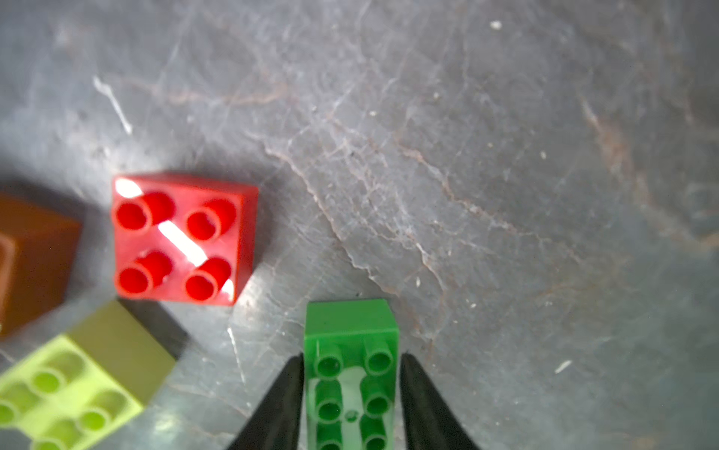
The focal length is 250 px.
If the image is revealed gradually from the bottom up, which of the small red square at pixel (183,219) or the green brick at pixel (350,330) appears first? The green brick.
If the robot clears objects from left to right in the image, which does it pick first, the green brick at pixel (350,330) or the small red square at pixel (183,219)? The small red square.
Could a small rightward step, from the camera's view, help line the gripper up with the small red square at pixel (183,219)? No.
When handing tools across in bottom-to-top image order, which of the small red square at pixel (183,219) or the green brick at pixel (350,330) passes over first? The green brick.
